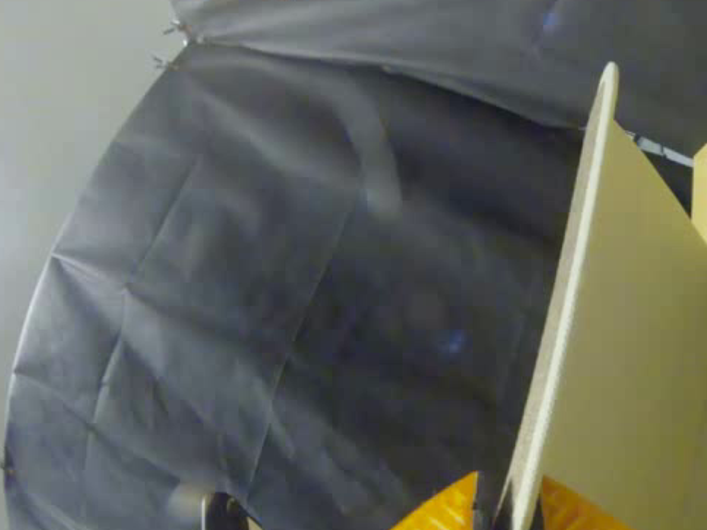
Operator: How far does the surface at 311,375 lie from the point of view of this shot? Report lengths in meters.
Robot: 0.864
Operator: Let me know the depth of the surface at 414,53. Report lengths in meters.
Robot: 0.972
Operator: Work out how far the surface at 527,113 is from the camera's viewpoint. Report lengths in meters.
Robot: 0.981
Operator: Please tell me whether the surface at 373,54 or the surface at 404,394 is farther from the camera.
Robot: surface at 373,54
